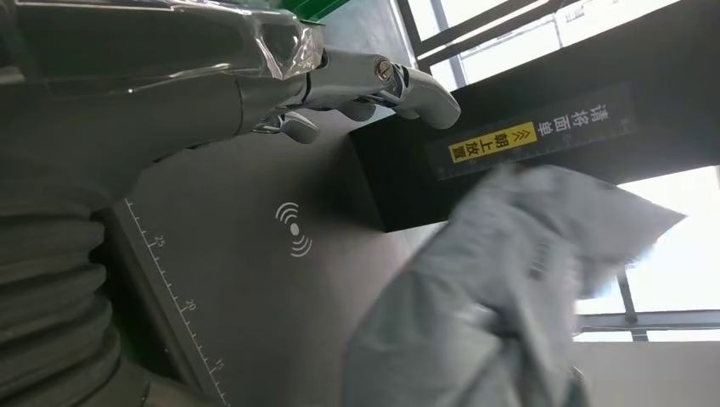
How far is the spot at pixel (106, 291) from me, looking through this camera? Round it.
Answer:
around 22 centimetres
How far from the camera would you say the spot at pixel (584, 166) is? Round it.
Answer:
around 37 centimetres
